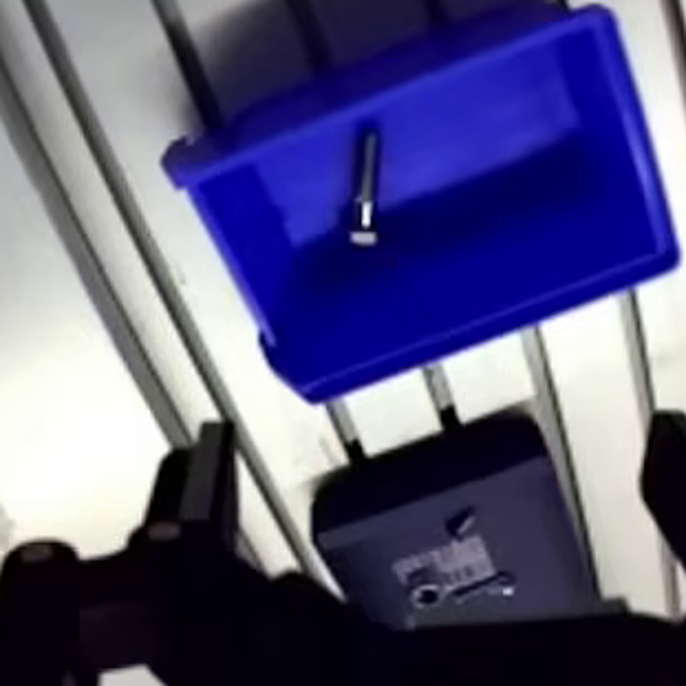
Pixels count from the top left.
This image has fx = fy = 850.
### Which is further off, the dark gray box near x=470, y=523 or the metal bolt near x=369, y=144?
the dark gray box

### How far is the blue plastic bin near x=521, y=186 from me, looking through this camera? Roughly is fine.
0.35 m

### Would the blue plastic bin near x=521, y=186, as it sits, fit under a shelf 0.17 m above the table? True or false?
true

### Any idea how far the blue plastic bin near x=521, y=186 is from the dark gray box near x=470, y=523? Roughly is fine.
0.19 m

